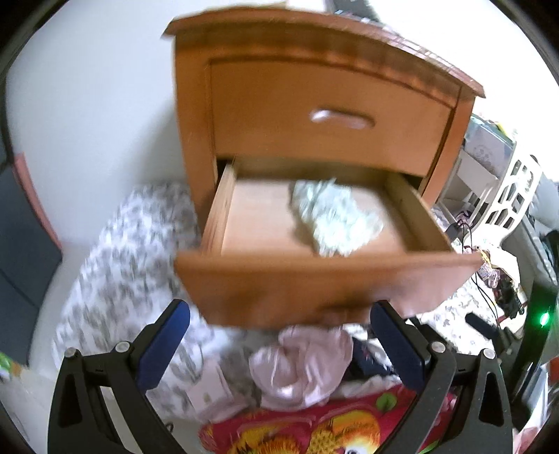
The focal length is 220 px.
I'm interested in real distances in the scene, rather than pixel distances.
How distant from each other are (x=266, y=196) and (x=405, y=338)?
14.20 inches

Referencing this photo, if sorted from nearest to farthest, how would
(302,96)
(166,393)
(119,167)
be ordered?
(302,96) < (166,393) < (119,167)

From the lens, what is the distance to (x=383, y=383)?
0.273 m

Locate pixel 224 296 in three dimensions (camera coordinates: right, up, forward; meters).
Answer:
(-0.053, -0.055, 0.204)

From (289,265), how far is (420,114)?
0.311 meters

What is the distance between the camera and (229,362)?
0.345 meters

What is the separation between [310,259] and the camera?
0.182 metres

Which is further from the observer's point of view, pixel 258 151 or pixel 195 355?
pixel 195 355

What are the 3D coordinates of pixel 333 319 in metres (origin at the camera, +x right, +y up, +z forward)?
(0.073, -0.104, 0.264)

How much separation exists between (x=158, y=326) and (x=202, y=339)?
13.40 inches

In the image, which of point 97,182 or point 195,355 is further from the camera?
point 97,182

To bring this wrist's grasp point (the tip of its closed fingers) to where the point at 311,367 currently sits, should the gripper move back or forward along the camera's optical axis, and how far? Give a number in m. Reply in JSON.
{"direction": "forward", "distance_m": 0.098}

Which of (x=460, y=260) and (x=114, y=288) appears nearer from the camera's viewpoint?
(x=460, y=260)

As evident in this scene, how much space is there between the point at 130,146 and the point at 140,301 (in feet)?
1.899

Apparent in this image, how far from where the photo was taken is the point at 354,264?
18.0cm

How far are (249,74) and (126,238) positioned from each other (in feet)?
1.816

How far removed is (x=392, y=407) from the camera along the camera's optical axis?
16.6cm

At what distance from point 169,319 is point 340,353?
234mm

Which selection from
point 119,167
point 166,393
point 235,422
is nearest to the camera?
point 235,422

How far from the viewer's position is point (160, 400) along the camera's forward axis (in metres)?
0.270

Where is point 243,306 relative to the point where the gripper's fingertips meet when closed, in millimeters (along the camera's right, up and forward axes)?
(-37, -35, 91)

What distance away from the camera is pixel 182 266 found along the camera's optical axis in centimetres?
17.0

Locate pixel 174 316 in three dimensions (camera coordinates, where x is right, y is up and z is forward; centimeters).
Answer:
(-5.1, -3.7, 9.2)

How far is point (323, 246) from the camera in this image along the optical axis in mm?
302

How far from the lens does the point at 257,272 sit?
176 mm

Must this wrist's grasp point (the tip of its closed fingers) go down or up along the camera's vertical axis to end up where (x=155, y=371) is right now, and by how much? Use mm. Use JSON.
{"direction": "down", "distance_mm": 19}

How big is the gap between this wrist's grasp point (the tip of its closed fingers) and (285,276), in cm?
5.1
